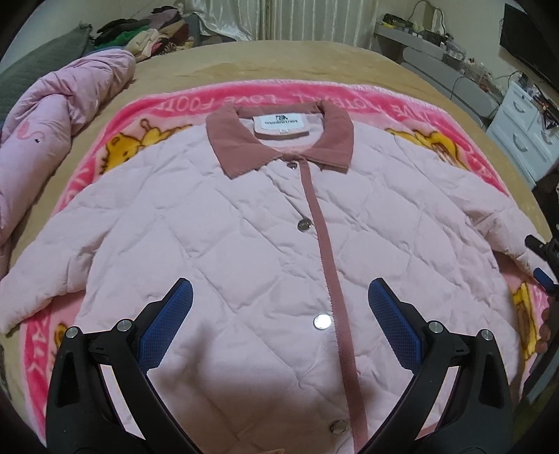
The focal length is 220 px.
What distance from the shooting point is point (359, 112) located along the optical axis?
1.346 ft

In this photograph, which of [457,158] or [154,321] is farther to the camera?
[457,158]

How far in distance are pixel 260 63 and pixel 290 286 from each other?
0.80 metres

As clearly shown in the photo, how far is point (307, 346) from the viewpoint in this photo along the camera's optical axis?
6.06 inches

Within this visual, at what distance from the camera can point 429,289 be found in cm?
17.7

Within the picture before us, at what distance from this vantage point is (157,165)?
26.7 centimetres

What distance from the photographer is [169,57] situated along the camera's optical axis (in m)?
0.89

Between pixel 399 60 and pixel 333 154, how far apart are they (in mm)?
2487

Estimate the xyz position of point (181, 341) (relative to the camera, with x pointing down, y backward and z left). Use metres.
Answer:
(0.102, -0.151, 0.084)

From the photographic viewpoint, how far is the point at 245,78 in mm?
543

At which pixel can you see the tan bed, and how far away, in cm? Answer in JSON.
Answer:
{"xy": [314, 59], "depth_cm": 70.8}

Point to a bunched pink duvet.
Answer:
(45, 115)

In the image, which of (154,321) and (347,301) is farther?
(347,301)

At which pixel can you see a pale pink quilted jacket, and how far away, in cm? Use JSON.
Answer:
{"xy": [244, 238], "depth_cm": 21.4}

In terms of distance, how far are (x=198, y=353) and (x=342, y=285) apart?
0.14 metres

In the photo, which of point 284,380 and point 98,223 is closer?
point 284,380

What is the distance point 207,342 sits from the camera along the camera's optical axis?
15.3 centimetres

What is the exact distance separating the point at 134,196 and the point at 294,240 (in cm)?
21.6

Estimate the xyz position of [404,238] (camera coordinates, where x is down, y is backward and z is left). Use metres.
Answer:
(0.017, -0.214, -0.142)

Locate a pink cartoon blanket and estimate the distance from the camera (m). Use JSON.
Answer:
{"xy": [167, 104], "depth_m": 0.392}

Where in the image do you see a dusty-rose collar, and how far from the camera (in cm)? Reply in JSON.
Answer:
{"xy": [256, 156], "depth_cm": 27.4}

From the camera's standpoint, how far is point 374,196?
0.25 meters
